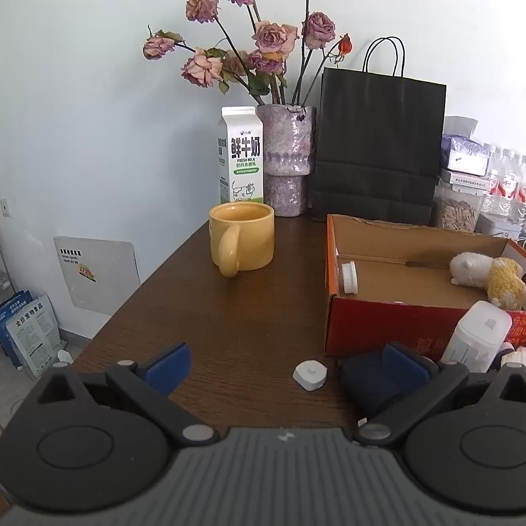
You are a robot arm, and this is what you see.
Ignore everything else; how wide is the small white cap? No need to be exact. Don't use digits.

Three centimetres.

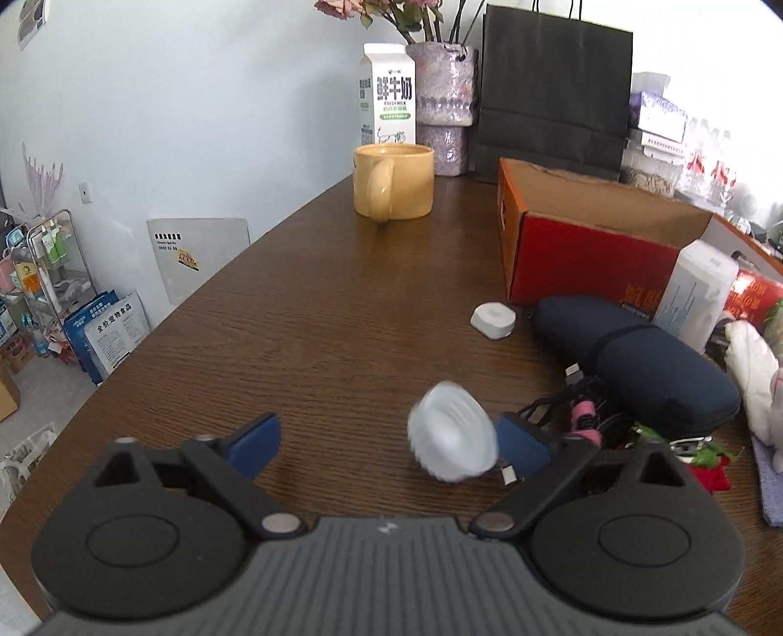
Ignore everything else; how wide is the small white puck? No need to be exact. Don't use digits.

Three centimetres.

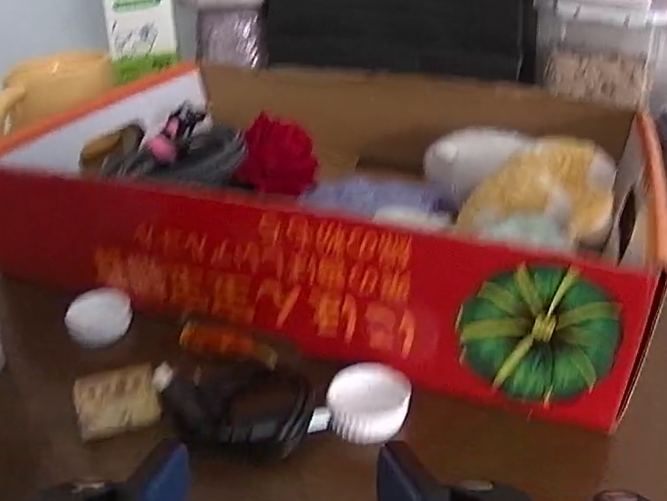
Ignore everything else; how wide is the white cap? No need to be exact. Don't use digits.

Three centimetres.

